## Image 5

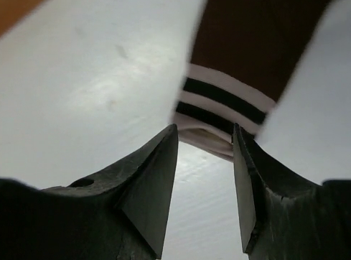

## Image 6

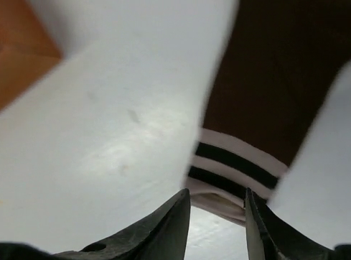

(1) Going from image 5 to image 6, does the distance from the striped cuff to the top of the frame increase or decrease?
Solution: Increase
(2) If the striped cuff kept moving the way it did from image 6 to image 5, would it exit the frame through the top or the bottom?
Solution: The top
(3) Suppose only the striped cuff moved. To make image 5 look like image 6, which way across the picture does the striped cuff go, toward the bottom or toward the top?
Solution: Toward the bottom
